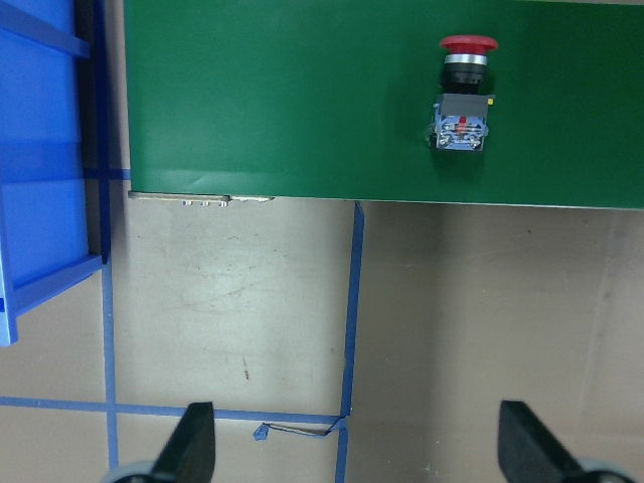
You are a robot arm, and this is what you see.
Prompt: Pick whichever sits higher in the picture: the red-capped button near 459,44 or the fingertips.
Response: The red-capped button near 459,44

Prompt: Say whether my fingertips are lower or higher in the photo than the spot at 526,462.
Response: Higher

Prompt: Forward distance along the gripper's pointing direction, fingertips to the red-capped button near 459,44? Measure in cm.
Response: About 19.0 centimetres

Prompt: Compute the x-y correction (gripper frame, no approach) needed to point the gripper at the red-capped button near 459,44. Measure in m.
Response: Right by 0.081 metres and up by 0.177 metres

